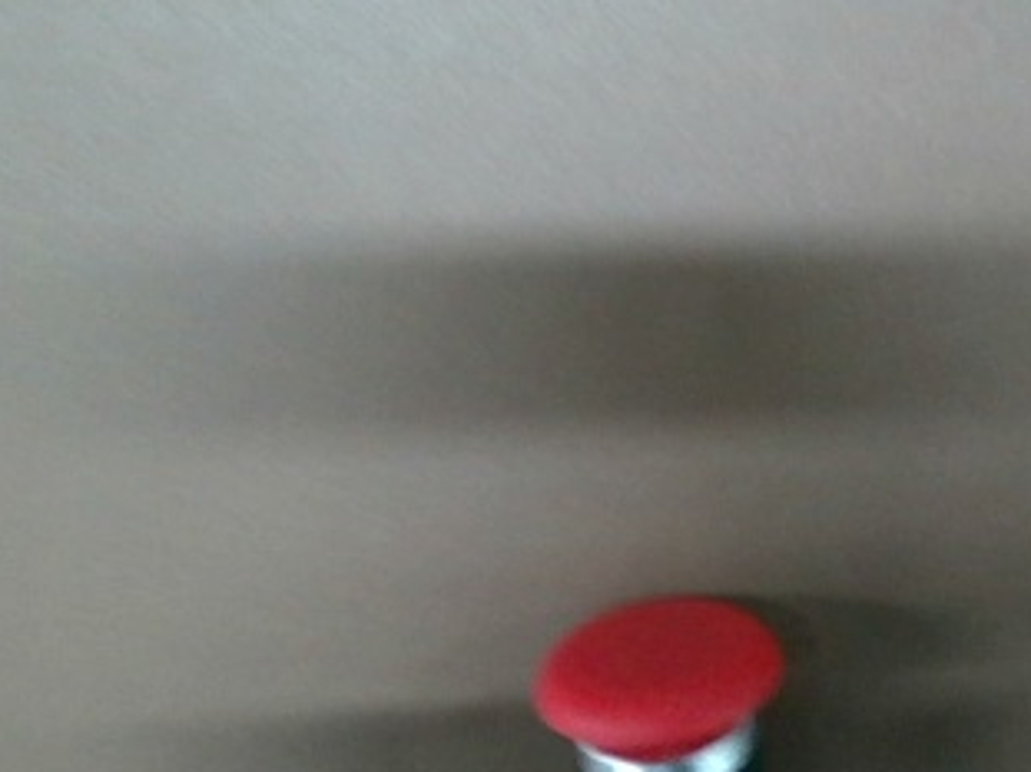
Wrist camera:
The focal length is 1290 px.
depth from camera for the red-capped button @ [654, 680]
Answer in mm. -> Approximately 198 millimeters.
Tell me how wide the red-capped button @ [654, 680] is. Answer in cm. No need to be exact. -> That'd be about 4 centimeters.
